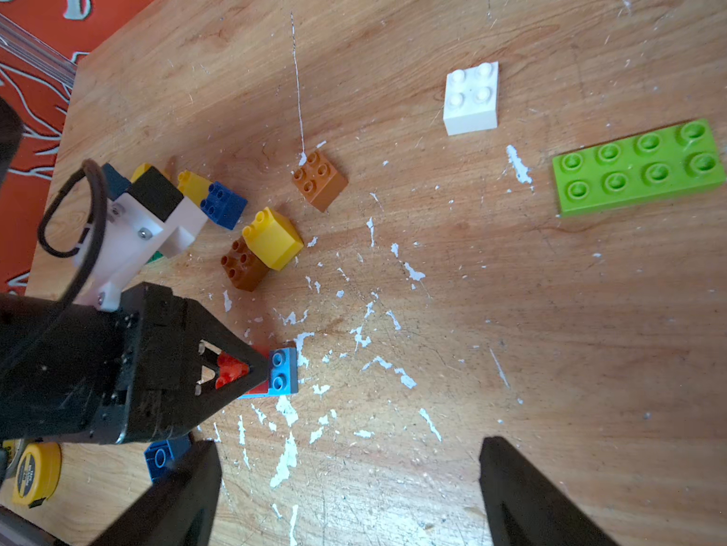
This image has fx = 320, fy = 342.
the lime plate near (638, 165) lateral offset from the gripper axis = right: 14.7 cm
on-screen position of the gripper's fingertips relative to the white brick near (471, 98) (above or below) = below
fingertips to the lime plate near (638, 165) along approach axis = 10.6 cm
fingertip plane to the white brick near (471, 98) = 16.5 cm
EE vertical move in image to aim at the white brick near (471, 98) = up
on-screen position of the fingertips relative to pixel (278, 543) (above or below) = above
